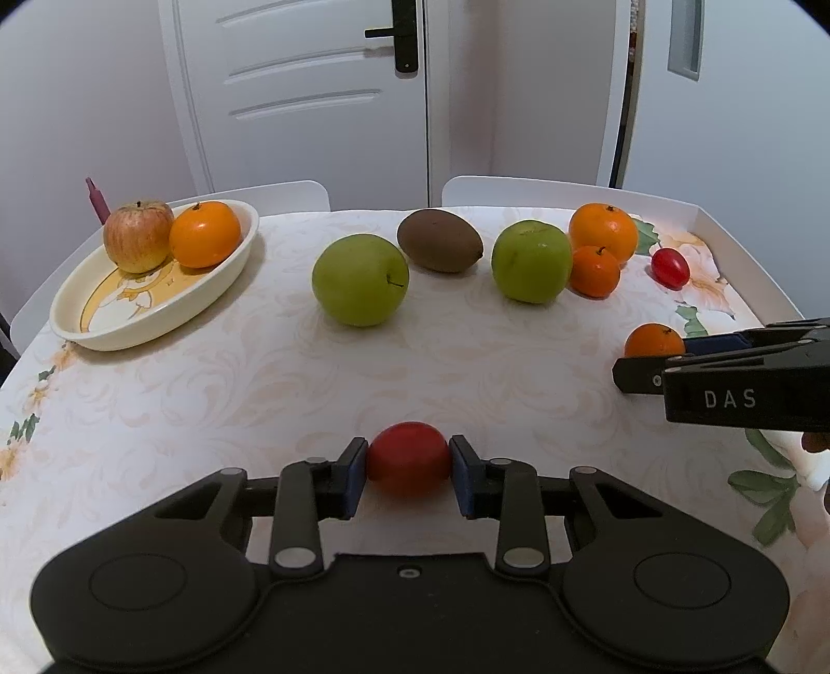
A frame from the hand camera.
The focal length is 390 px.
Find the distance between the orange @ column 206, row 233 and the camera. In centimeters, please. 25.6 centimeters.
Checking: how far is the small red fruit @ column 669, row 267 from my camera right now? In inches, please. I'd estimate 9.9 inches.
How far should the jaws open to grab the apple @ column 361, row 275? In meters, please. Maybe 0.053 meters.
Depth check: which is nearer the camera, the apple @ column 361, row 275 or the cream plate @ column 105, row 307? The closer one is the apple.
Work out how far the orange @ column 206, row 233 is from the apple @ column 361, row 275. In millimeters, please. Straight line: 150 millimeters.
